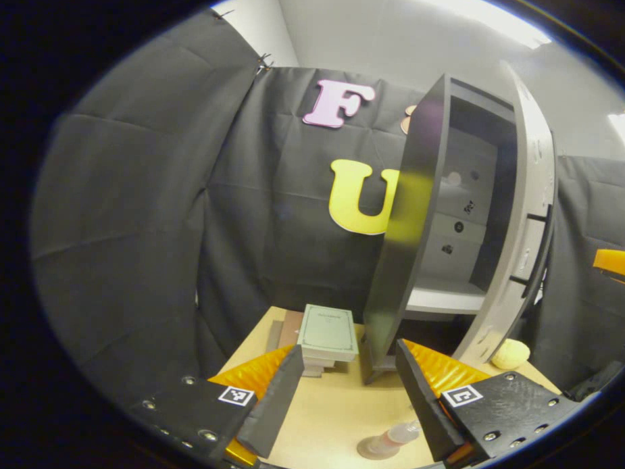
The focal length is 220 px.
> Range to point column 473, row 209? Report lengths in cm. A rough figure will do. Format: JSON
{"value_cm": 62}
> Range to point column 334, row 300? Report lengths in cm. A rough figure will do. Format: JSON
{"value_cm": 92}
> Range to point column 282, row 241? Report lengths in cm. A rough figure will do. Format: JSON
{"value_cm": 90}
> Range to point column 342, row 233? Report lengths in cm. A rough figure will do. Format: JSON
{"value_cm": 87}
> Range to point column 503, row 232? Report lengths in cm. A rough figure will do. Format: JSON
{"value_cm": 50}
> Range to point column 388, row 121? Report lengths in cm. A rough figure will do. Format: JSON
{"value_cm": 83}
